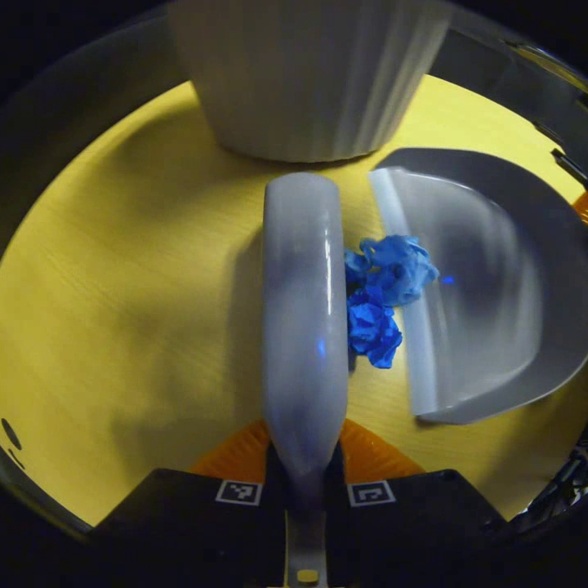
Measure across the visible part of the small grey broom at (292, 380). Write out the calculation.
Physical span ≈ 3.6 cm
Edges: (262, 380), (347, 380)
Span in the image = 347 - 262 = 85 px
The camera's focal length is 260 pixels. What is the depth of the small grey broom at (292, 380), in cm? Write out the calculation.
Depth = focal length * physical span / span in the image = 260 * 3.6 / 85 = 11.0 cm
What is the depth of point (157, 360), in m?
0.151
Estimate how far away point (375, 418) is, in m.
0.145
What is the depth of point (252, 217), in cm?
17.9
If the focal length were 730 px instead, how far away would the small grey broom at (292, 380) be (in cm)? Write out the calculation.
Depth = focal length * physical span / span in the image = 730 * 3.6 / 85 = 30.9 cm
